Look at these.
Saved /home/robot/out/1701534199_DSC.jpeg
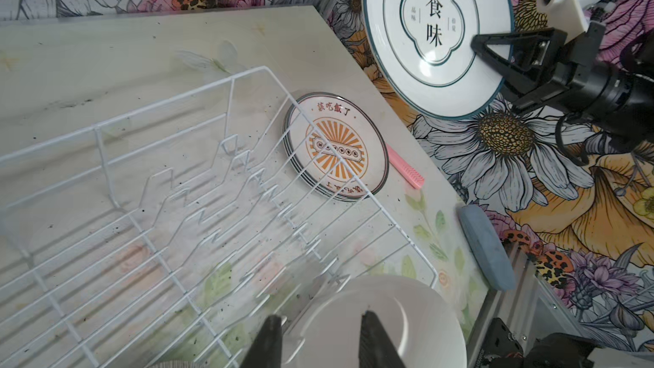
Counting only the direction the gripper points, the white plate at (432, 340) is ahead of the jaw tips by 9 cm.
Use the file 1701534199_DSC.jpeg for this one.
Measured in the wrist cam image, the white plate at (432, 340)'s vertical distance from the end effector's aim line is 14 cm down.
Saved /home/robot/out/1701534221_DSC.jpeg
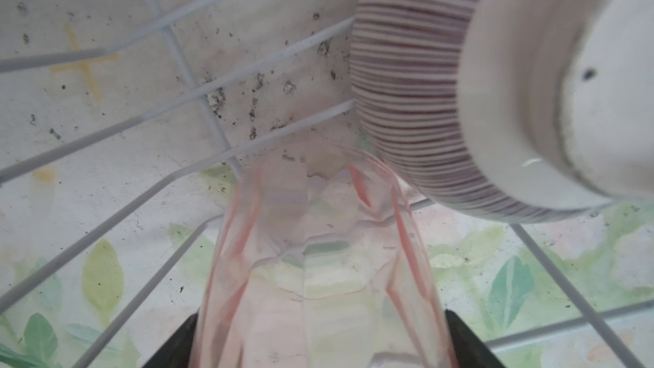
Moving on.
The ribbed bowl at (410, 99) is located 7 cm from the end effector's fingertips.
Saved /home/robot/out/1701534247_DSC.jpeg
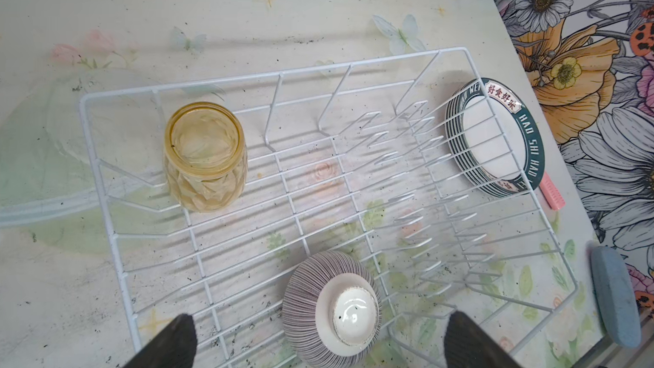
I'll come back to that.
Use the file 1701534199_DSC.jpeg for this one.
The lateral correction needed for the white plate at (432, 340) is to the right.
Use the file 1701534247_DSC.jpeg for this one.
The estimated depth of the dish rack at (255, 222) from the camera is 34 cm.
